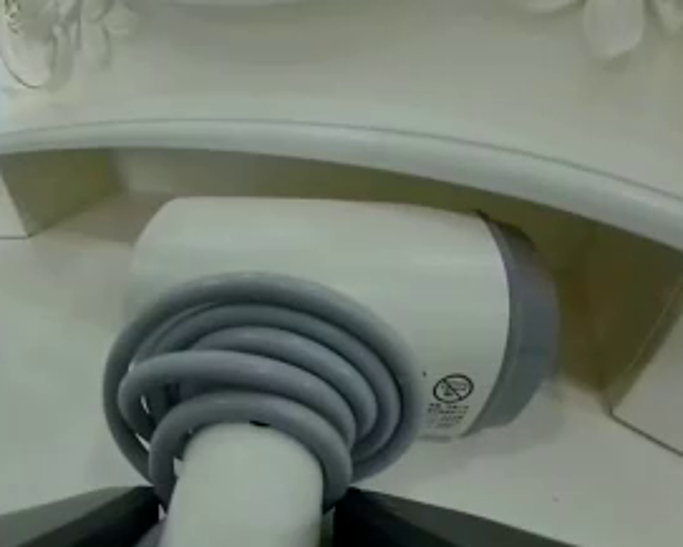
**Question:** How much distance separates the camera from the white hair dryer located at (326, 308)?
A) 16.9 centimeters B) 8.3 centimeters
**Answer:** B

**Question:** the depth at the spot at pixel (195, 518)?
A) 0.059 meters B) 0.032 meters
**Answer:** A

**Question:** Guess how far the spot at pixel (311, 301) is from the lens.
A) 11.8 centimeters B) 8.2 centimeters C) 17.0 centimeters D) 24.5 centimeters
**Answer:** B

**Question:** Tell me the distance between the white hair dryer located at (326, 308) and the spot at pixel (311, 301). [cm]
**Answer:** 0.4 centimeters.

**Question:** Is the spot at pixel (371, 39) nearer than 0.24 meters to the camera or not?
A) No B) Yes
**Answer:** B

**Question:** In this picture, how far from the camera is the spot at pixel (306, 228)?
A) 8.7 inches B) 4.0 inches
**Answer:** B

